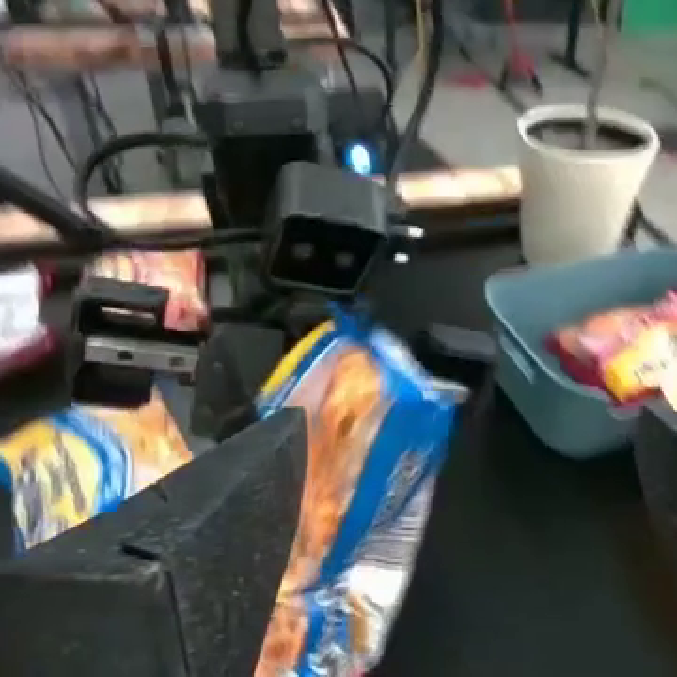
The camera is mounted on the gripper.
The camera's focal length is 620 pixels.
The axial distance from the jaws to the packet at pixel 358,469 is 4.4 centimetres.
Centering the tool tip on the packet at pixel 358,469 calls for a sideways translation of 2.9 centimetres to the left.
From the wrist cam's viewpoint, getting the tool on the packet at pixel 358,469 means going down.
